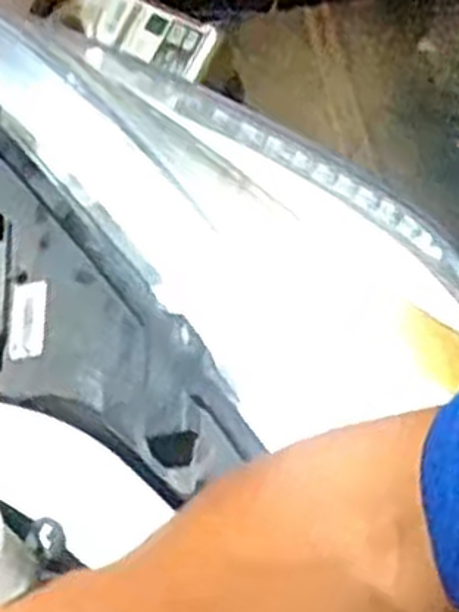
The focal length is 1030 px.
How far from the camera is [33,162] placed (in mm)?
575

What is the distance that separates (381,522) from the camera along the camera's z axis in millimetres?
324

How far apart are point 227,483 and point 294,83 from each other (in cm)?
128.7

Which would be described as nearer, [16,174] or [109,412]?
[109,412]

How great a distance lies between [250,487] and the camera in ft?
1.171

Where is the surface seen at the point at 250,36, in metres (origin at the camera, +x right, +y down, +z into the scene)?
(0.034, -0.392, 1.564)

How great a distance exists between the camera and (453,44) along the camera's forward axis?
1.681 m

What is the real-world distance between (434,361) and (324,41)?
1163mm

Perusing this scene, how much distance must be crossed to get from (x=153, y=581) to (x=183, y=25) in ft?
4.116

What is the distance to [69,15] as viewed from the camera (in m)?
1.575

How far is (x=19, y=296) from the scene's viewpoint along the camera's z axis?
0.551 metres

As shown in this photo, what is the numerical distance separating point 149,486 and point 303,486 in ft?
0.580

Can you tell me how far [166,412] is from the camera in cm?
47.2

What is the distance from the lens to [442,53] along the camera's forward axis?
66.76 inches

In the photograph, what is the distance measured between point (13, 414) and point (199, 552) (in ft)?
0.630

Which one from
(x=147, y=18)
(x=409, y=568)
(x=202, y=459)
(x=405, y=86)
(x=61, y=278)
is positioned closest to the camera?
(x=409, y=568)

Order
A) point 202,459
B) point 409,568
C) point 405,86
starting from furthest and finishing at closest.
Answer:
1. point 405,86
2. point 202,459
3. point 409,568

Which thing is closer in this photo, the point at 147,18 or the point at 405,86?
the point at 147,18

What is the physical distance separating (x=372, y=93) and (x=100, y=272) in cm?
118.4

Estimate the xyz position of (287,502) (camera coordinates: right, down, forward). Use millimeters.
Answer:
(20, 66, 345)

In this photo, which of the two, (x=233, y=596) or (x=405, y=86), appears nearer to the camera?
(x=233, y=596)

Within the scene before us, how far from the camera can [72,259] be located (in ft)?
1.793

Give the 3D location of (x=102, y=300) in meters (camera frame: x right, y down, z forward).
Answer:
(-0.063, -0.002, 0.525)
